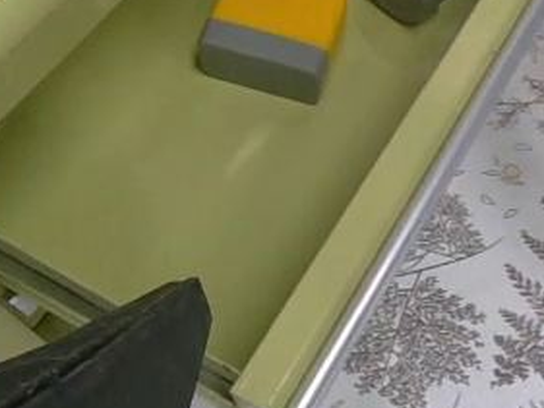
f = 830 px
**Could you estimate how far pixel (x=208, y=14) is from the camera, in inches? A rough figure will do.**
12 in.

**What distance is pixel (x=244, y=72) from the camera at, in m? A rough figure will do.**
0.30 m.

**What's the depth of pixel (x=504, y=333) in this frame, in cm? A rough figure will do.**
34 cm.

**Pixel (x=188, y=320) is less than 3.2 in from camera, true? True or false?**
False.

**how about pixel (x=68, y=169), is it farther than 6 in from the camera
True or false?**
True.

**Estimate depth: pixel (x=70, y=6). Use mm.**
223 mm.

